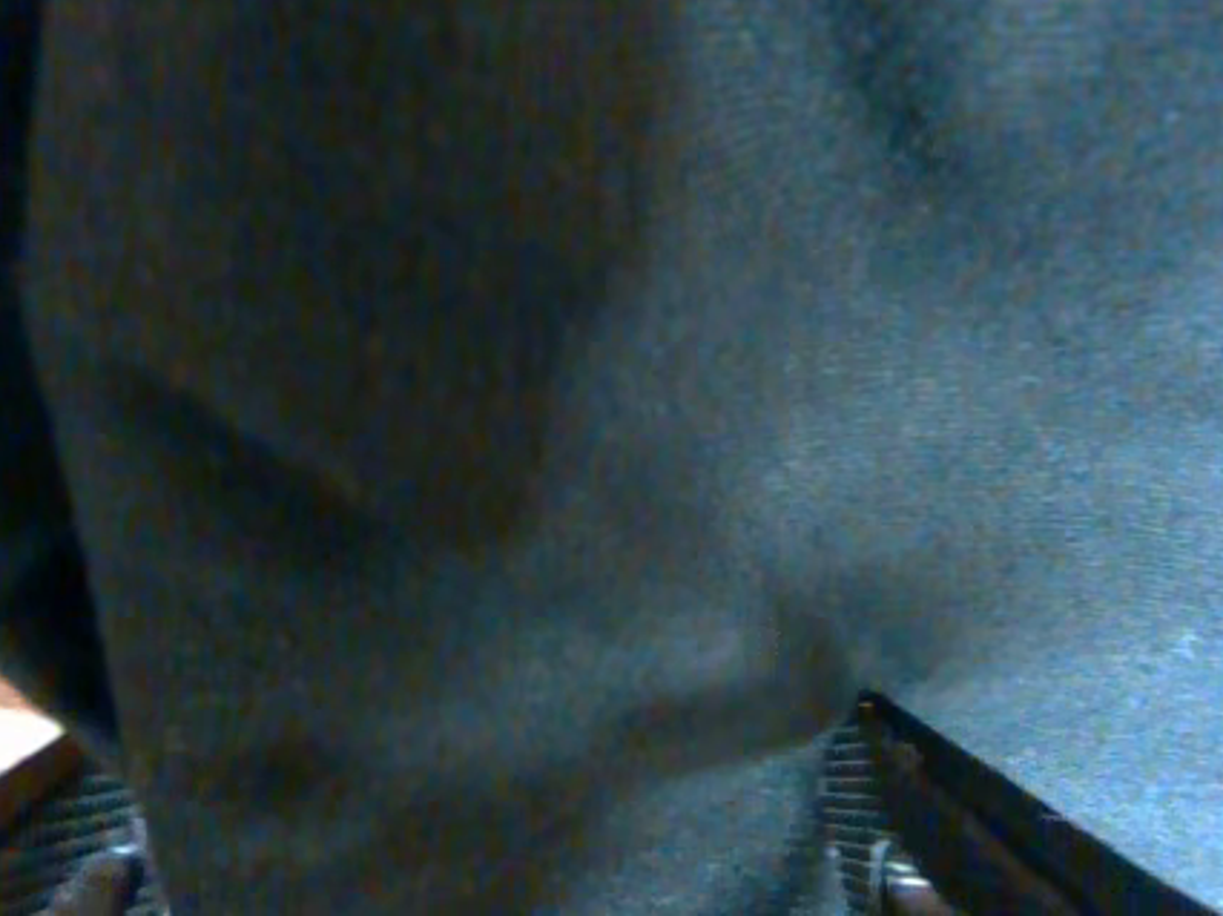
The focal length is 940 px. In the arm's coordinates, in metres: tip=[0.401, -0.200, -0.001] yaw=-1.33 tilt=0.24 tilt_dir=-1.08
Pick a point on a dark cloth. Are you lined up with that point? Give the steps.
Dark cloth: pixel (977, 374)
Where the gripper would land: (509, 731)
Gap right in the image: about 0.041 m
Gap up in the image: about 0.038 m
Image right, in the arm's axes = (cos(yaw), sin(yaw)) = (cos(-1.33), sin(-1.33)) = (0.238, -0.971)
Image up, in the arm's axes = (-sin(yaw), cos(yaw)) = (0.971, 0.238)
Move = gap right * image right + gap up * image up = 0.041 * (0.238, -0.971) + 0.038 * (0.971, 0.238) = (0.047, -0.031) m
Target = tip + move = (0.401, -0.200) + (0.047, -0.031) = (0.448, -0.231) m
Distance to move = sqrt(0.047^2 + (-0.031)^2) = 0.056 m
Lined up (within 0.02 m)? 0.056 >= 0.02, so no
